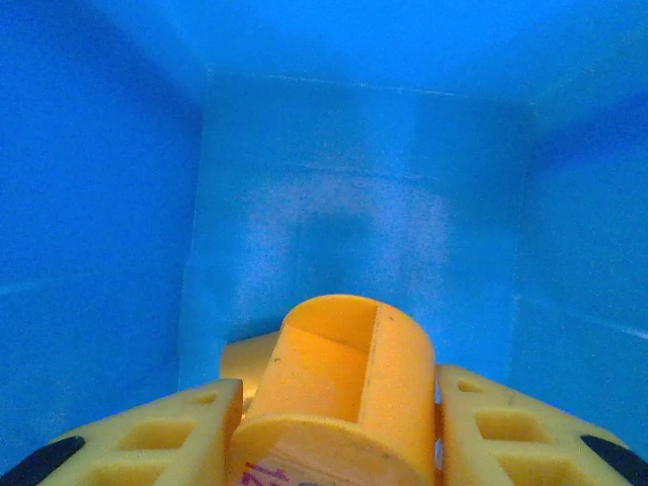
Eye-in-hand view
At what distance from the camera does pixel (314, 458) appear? Around 61 mm.
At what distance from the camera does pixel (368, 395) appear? Around 65 mm.
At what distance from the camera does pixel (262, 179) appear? Around 150 mm.
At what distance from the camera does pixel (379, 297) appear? Around 151 mm.
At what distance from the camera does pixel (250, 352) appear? Around 144 mm.
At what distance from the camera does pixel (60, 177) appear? Around 79 mm.
